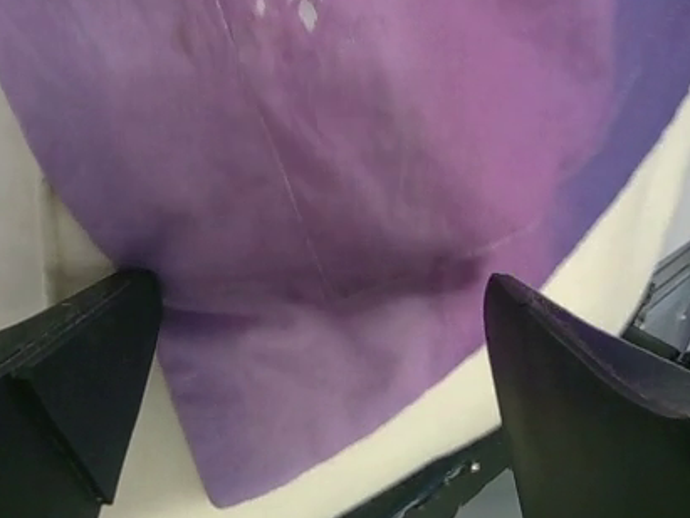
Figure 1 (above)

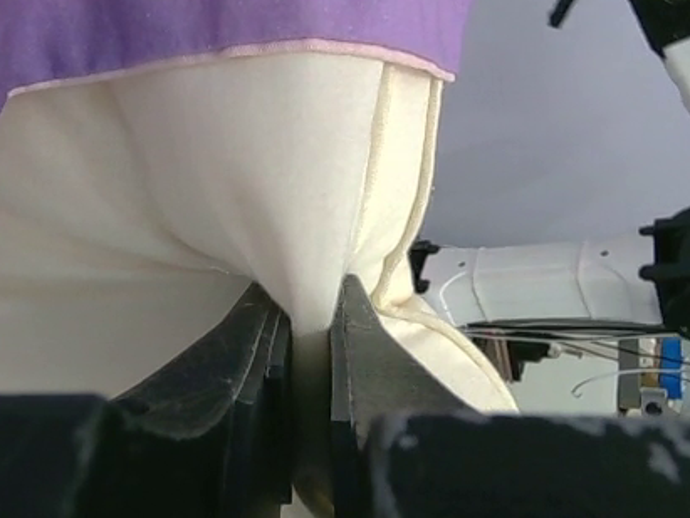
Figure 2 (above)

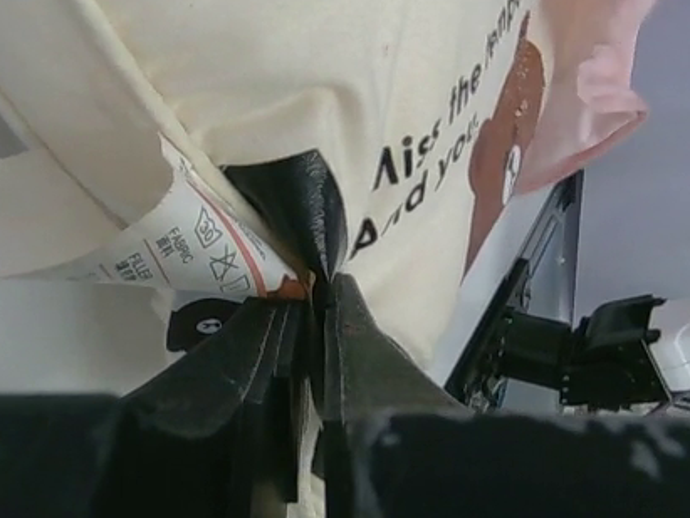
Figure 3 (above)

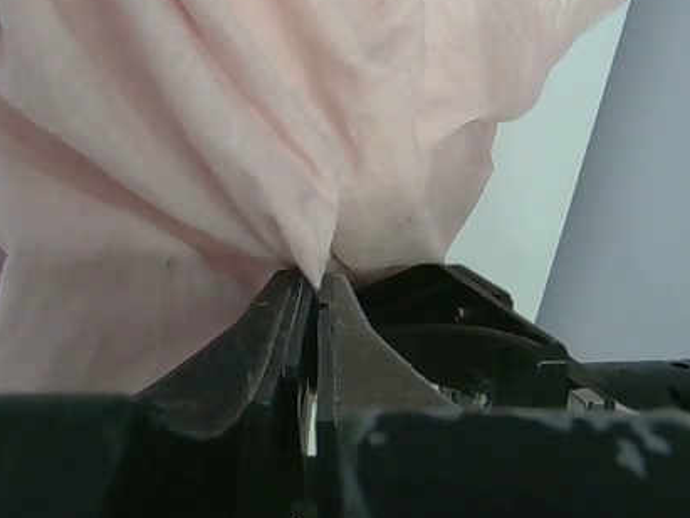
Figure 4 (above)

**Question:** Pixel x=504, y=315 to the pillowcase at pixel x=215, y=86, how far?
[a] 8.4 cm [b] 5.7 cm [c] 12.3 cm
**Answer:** c

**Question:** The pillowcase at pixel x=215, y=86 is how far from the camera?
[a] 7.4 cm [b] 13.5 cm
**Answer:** b

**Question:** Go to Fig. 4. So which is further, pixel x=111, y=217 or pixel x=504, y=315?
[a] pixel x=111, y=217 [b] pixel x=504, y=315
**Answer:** b

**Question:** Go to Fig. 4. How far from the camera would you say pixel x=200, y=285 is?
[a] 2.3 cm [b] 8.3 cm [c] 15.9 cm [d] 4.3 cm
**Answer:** c

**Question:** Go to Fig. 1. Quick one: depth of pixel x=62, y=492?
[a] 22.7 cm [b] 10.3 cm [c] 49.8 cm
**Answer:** b

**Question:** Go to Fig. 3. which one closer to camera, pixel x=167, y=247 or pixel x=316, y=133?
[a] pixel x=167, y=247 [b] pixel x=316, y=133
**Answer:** a

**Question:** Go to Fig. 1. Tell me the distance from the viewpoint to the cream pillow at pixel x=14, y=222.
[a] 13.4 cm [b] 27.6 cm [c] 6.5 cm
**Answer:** a

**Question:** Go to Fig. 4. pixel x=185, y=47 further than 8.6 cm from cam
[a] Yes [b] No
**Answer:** a

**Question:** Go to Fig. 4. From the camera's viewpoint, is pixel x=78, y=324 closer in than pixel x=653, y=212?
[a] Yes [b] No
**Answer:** a

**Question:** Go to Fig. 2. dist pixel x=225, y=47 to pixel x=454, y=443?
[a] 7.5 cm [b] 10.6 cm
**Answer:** b

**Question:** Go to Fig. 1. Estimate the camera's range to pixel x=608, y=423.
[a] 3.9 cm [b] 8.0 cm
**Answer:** b

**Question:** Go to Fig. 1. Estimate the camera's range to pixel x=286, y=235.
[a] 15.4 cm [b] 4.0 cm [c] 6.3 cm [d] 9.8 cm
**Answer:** a

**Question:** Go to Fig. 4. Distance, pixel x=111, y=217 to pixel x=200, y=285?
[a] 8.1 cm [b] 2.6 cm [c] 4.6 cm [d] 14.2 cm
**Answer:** b

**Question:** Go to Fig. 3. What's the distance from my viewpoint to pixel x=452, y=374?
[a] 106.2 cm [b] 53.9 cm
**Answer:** b

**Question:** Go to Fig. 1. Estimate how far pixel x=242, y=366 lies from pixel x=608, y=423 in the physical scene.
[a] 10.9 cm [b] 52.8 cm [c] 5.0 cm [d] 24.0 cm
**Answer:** a

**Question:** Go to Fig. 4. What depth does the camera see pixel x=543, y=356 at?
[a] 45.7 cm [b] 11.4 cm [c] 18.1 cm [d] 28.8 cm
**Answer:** c

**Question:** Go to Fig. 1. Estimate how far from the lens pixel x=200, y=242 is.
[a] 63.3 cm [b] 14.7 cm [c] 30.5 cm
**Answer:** b

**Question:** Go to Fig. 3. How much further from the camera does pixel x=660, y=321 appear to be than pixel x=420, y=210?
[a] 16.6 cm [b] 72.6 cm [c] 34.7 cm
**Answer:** c

